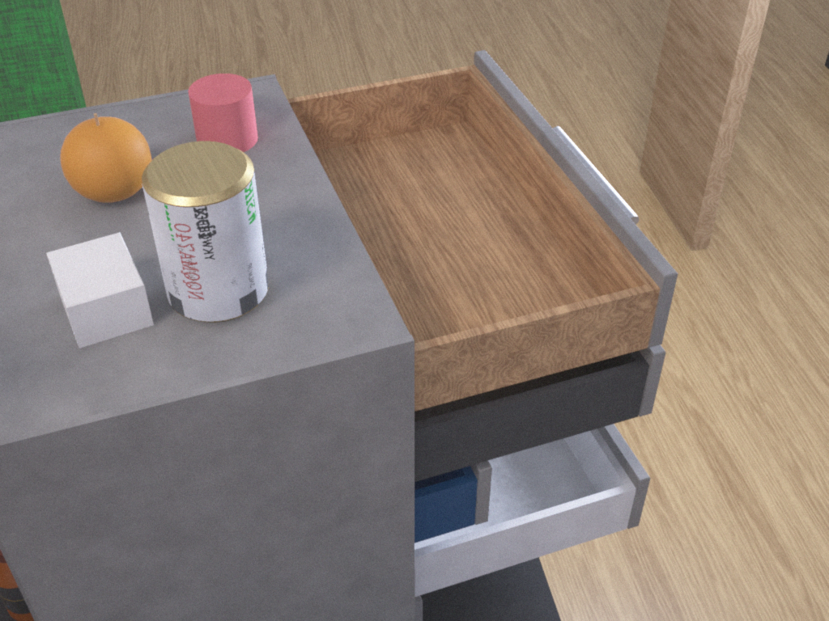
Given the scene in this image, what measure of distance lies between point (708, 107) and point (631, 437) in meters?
0.805

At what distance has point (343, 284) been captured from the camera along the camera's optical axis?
2.472 ft

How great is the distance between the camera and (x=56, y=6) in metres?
2.067

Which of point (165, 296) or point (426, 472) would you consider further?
point (426, 472)

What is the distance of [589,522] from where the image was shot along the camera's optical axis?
0.975 metres

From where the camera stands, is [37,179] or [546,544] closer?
[37,179]

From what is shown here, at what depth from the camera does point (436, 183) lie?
0.993m

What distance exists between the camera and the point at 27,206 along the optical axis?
82.6cm

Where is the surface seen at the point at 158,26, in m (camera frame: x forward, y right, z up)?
(3.443, -0.873, 0.970)

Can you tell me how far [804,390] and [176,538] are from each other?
175.4 cm

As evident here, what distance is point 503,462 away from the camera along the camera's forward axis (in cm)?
106.7

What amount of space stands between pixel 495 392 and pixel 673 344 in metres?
1.478

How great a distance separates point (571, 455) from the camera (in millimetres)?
1073

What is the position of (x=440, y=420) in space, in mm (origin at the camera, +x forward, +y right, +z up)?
(799, 20, -87)

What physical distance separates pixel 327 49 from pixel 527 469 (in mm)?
2514

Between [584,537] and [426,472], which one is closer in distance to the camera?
[426,472]

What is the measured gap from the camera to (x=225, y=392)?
67.7 cm
